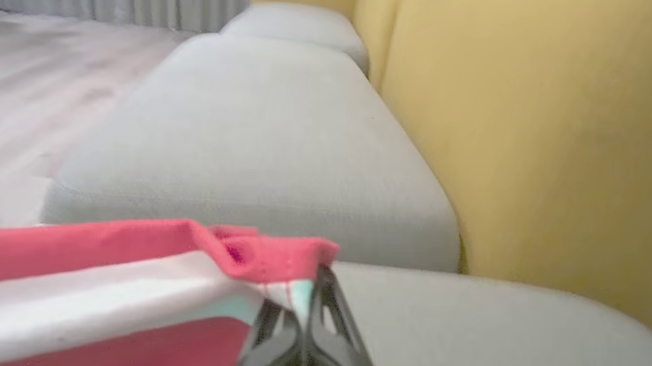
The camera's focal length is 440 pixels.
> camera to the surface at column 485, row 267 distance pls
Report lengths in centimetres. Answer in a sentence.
The distance from the camera to the surface at column 485, row 267 is 58.0 cm.
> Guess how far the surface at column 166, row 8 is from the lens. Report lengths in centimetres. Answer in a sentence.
From the lens, the surface at column 166, row 8 is about 344.5 cm away.
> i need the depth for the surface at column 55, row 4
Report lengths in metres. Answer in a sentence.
Seen from the camera, the surface at column 55, row 4 lies at a depth of 3.378 m.
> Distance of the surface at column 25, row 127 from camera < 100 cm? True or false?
false
